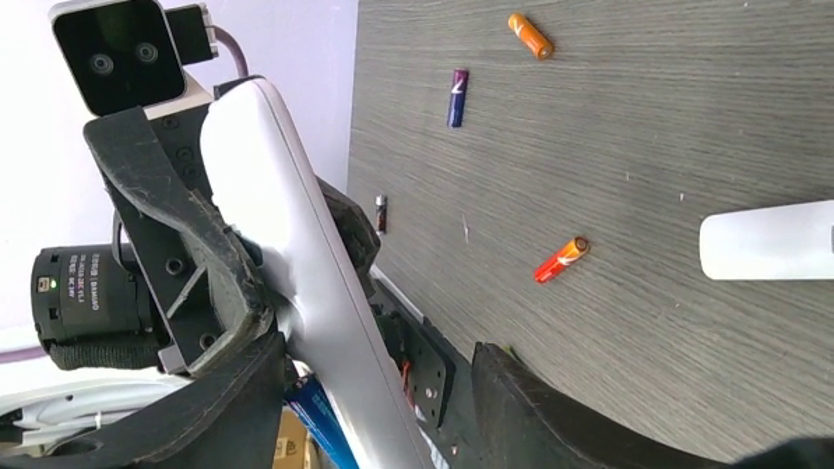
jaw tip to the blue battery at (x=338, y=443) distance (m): 0.027
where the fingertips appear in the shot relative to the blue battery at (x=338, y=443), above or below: above
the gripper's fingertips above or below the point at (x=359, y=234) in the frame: below
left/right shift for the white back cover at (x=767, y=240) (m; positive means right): +0.145
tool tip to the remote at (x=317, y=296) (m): 0.028
